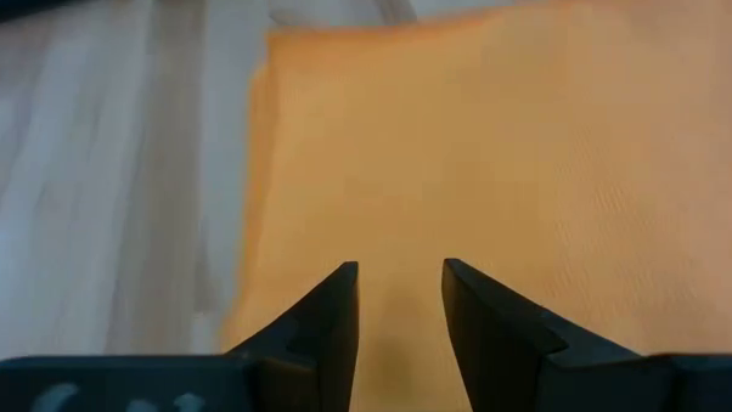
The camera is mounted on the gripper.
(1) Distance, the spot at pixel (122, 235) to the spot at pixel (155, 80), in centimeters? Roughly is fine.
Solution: They're about 11 centimeters apart.
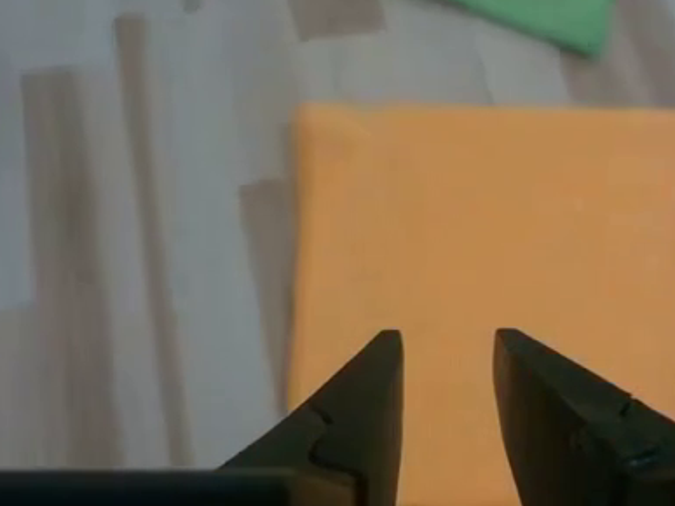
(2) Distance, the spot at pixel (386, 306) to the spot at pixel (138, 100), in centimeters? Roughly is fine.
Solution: They're about 15 centimeters apart.
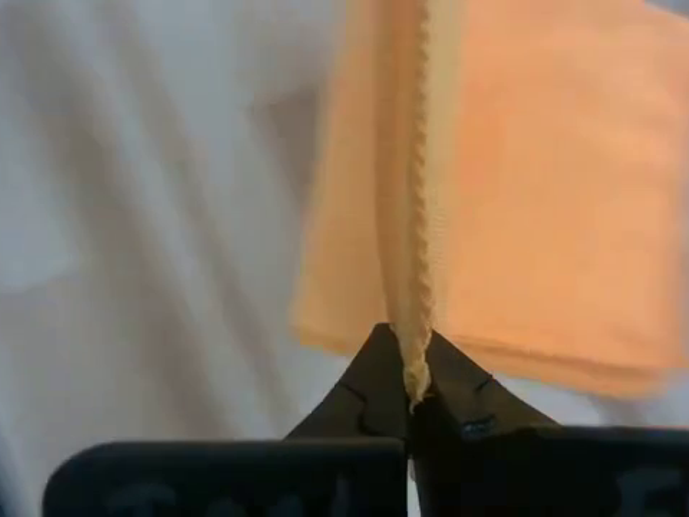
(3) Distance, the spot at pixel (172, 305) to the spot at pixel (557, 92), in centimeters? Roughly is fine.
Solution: They're about 20 centimeters apart.
